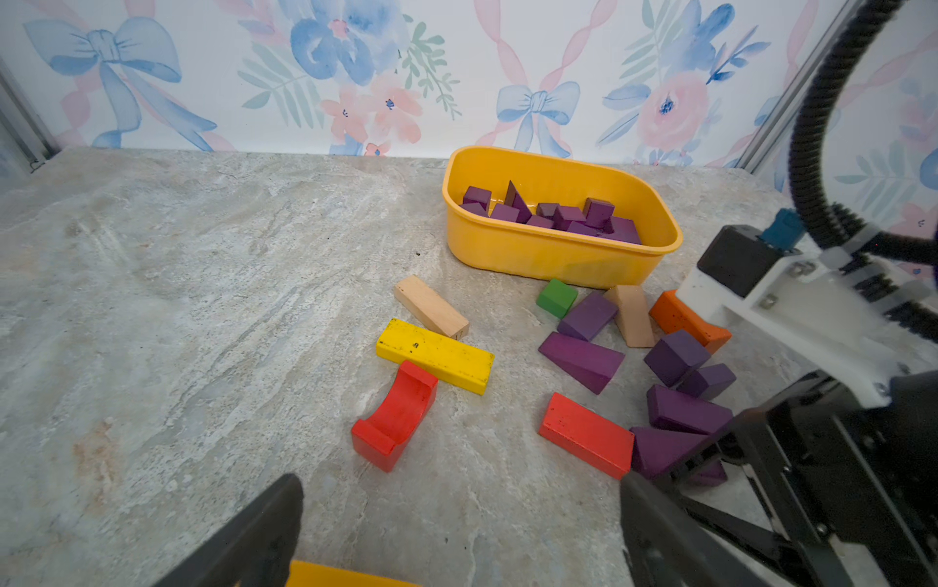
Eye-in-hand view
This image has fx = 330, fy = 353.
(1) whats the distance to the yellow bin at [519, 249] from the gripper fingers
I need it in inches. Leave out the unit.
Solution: 9.8
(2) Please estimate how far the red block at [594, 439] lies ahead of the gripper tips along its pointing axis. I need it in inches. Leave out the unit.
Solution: 3.9
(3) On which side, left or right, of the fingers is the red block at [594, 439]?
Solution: right
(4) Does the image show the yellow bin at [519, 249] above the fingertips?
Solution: yes
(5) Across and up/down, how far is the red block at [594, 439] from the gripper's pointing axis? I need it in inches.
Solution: 3.6 to the right, 3.7 down
